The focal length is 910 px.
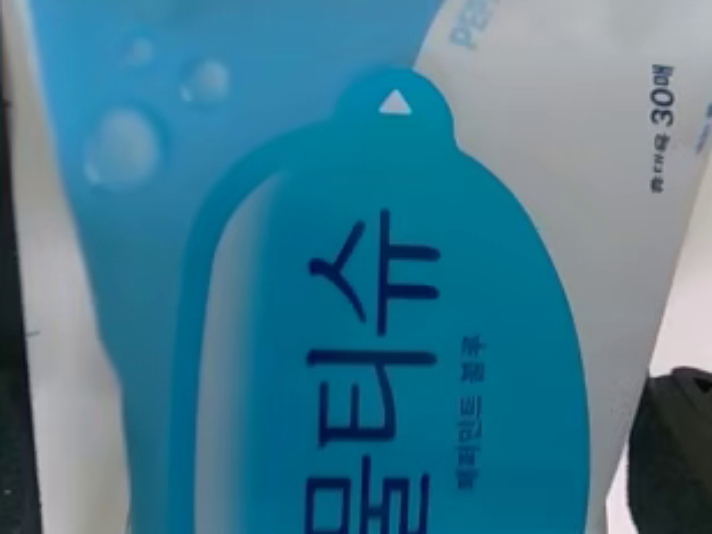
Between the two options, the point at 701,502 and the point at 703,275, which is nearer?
the point at 701,502

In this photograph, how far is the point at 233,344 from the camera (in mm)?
98

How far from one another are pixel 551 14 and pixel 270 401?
54 millimetres

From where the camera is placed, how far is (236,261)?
0.098m

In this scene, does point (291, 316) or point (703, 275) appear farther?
point (703, 275)

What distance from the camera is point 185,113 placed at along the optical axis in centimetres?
10.0

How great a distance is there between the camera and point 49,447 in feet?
0.489

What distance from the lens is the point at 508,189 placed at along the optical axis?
0.102 m

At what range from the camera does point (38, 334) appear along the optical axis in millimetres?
147

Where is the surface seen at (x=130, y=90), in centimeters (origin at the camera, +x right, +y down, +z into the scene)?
(-2.5, -1.9, 10.2)

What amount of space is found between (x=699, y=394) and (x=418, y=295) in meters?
0.037

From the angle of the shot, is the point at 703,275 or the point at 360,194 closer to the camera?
the point at 360,194

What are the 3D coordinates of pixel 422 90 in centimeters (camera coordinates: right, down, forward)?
(0.7, -1.9, 10.1)

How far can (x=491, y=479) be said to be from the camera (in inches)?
3.95

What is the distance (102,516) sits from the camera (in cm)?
15.1

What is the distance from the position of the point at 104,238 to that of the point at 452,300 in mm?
39

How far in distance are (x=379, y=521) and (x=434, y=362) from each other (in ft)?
0.061

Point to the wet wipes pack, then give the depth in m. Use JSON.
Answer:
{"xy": [379, 318], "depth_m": 0.099}
